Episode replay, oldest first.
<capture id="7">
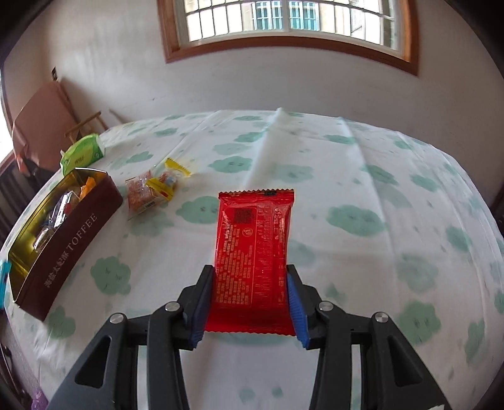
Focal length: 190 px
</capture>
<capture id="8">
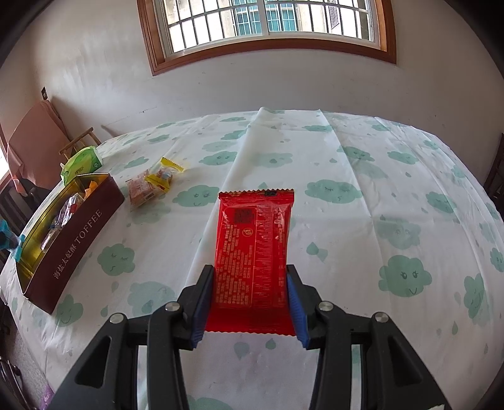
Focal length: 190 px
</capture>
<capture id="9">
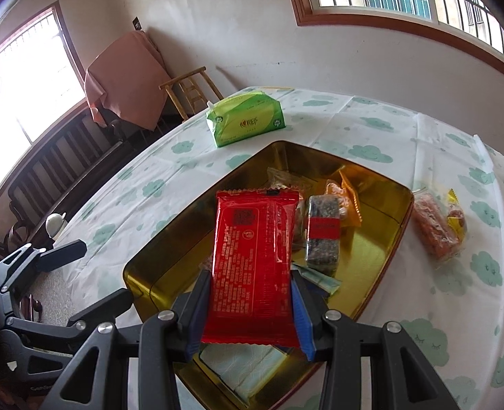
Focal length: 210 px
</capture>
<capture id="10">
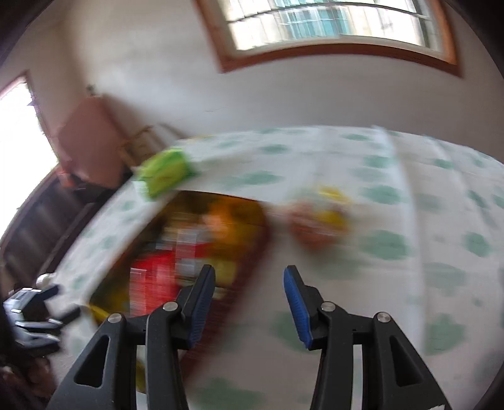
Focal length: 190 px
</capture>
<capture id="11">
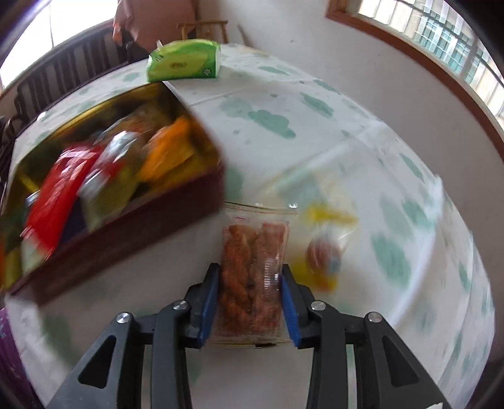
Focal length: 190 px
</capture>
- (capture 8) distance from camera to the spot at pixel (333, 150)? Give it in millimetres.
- Roughly 285 millimeters
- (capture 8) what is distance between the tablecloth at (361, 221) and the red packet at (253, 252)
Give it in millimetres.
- Roughly 134 millimeters
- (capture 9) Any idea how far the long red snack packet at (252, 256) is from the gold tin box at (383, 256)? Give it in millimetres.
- Roughly 137 millimeters
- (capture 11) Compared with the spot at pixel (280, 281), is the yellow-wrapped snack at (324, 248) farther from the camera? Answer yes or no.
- Yes
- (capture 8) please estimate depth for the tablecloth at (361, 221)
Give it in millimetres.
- Roughly 180 millimeters
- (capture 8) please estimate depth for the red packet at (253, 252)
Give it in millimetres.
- Roughly 118 millimeters
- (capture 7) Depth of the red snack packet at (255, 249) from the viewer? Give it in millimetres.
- Roughly 119 millimeters
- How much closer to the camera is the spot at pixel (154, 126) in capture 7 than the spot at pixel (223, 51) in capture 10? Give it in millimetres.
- 423 millimeters
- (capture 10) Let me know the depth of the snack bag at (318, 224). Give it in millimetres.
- Roughly 211 millimeters
